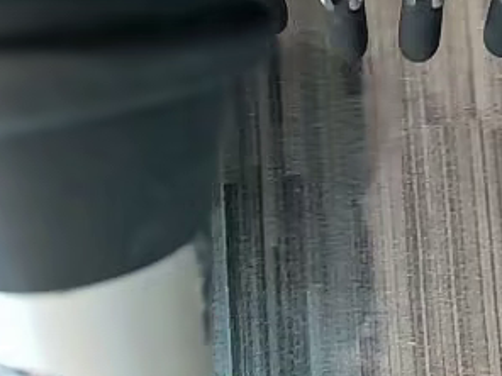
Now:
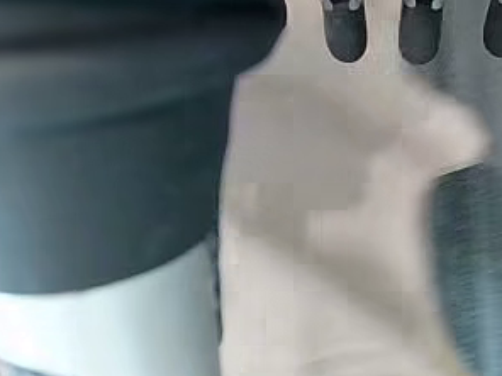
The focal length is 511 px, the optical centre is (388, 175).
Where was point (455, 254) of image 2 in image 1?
[290, 272]
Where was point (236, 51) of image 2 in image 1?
on the gripper
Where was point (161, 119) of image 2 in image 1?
on the gripper
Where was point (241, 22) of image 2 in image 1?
on the gripper
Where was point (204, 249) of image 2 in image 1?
on the gripper
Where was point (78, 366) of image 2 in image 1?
on the gripper
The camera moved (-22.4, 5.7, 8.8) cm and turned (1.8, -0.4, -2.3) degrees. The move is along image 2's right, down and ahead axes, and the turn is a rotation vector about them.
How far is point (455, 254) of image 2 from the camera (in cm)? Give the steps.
In image 1: (290, 272)
Lens distortion: small
Without the rotation = (290, 272) rotated by (-1.8, 0.4, 2.3) degrees = (289, 285)
Shift in x = 289 - 455 = -166 px
Pixels from centre = 289 - 388 = -99 px
Depth = (focal length · move right - pixels from centre · move ahead) / shift = (511 · (-22.4) - (-99) · 8.8) / (-166) = (-11446.4 - (-871.2)) / (-166) = -10575.2 / (-166) = 63.7 cm
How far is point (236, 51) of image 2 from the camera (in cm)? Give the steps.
In image 1: it moves with the camera, so can't triangulate
Depth by eye ≈ 6.1 cm
